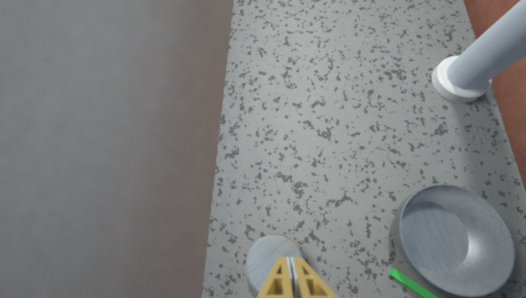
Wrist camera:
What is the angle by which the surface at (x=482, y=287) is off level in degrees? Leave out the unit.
84

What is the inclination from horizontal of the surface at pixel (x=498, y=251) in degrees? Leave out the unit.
78

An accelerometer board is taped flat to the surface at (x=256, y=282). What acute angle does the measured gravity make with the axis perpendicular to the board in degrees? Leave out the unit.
1

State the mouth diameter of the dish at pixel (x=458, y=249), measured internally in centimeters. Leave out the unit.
14

